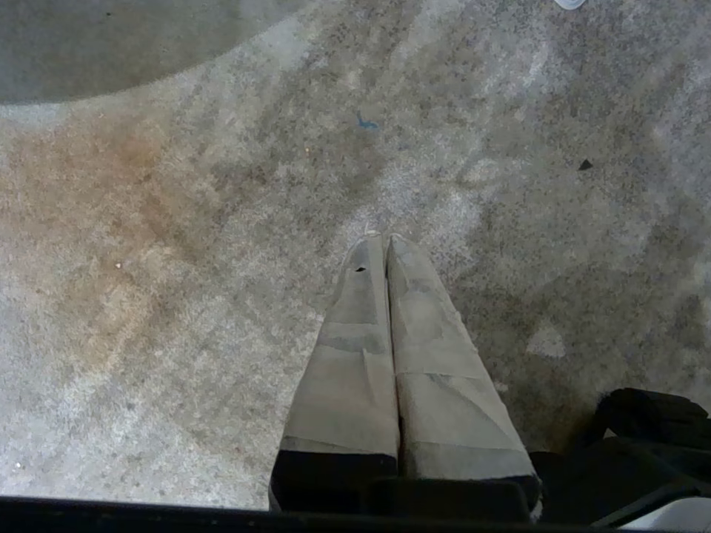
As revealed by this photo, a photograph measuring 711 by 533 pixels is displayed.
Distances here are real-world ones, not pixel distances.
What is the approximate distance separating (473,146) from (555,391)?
0.954 feet

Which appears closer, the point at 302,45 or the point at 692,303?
the point at 302,45

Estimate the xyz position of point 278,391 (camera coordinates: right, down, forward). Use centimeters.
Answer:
(-8.8, 14.2, 53.7)

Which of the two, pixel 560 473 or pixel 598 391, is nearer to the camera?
pixel 560 473

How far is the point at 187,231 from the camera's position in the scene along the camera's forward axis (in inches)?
20.15

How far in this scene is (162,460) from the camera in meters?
0.543

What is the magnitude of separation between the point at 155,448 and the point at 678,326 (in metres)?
0.610

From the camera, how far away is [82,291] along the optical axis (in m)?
0.515

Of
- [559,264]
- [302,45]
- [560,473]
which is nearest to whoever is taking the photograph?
[560,473]

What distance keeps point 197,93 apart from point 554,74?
14.68 inches

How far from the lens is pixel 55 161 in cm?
49.8

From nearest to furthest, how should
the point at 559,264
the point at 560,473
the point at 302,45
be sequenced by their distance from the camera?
the point at 560,473
the point at 302,45
the point at 559,264

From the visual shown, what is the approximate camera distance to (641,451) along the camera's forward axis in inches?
13.84

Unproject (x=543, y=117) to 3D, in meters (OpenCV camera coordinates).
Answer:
(0.197, -0.157, 0.512)

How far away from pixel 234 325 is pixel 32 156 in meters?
0.280

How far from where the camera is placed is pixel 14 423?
0.531 m

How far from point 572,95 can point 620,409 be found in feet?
1.098

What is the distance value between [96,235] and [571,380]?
55.2cm

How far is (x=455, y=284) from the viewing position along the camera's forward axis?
529 millimetres

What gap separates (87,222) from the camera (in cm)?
50.7

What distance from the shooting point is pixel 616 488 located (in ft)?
1.077

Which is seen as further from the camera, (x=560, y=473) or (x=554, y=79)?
(x=554, y=79)

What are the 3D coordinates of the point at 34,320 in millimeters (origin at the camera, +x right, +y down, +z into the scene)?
(-359, 61, 518)
